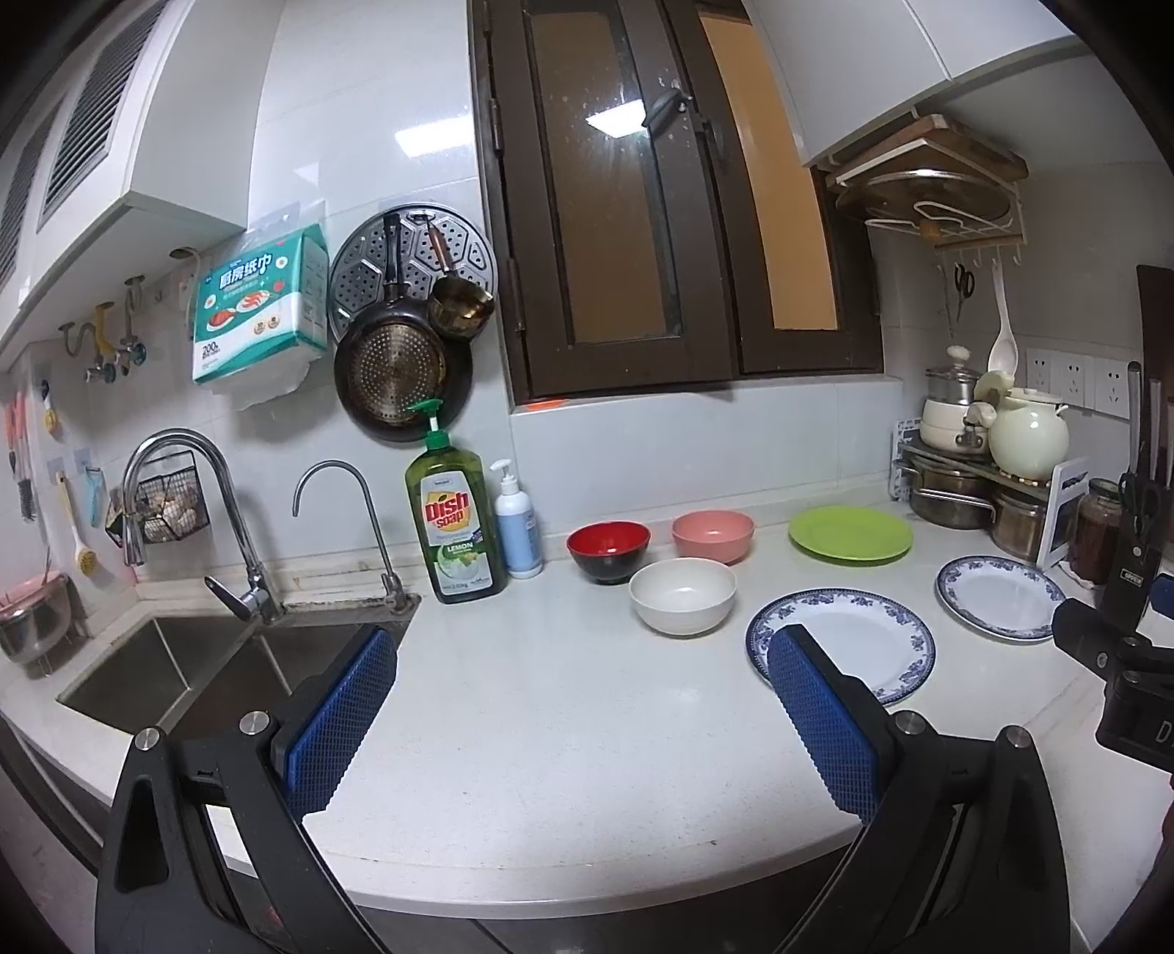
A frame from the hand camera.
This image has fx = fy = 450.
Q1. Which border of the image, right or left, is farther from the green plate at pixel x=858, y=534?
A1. left

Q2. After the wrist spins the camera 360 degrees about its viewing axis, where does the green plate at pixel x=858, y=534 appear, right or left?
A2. right

